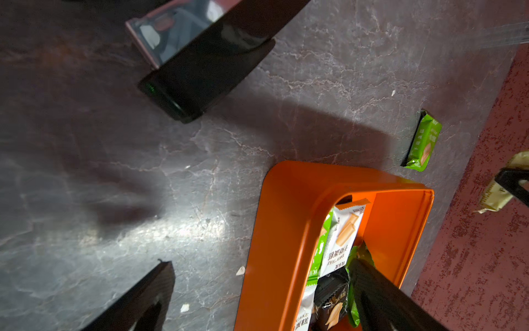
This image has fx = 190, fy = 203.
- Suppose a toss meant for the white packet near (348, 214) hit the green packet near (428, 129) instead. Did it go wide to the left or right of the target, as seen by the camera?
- right
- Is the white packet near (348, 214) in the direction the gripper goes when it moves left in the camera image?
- no
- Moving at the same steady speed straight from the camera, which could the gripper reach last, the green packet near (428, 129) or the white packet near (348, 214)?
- the green packet
